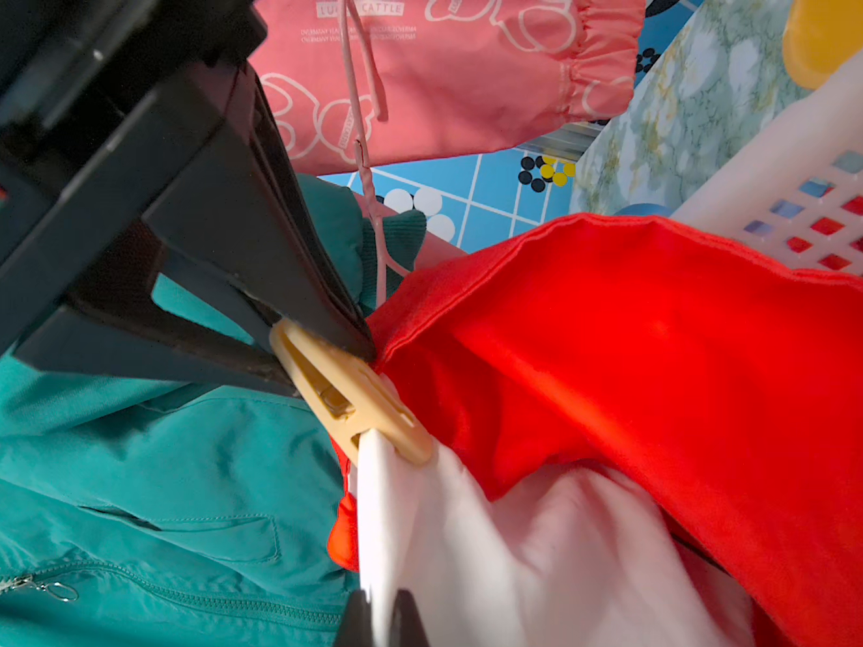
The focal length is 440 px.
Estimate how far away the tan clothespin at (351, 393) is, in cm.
11.3
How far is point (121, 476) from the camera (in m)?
0.217
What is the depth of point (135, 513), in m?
0.225
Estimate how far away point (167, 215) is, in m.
0.072
